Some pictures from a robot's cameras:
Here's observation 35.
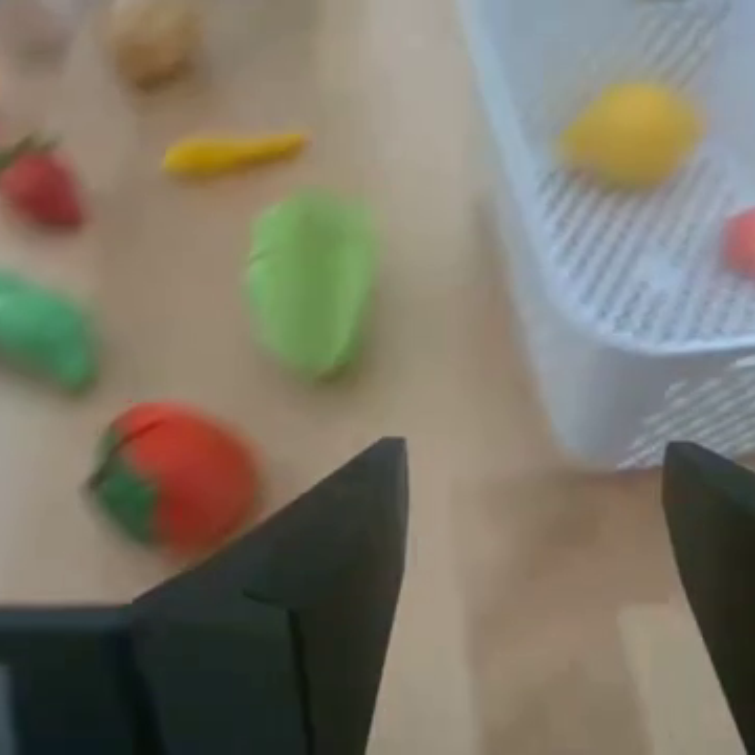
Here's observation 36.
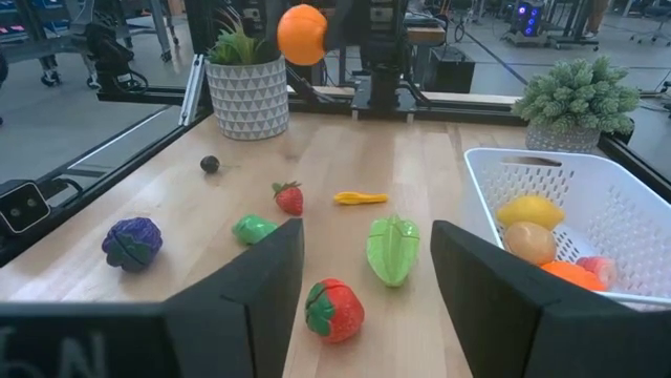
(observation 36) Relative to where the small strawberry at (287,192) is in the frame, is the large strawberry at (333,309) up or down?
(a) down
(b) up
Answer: (a)
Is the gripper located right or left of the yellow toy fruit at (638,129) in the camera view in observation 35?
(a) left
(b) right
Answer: (a)
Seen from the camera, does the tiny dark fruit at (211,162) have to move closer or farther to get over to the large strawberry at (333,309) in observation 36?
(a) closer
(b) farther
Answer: (a)
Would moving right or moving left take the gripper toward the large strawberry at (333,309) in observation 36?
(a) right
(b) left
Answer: (b)
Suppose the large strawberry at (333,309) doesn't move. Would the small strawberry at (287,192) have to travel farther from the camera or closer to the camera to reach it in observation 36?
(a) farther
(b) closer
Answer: (b)
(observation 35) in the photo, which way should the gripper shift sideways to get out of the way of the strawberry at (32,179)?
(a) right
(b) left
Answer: (a)
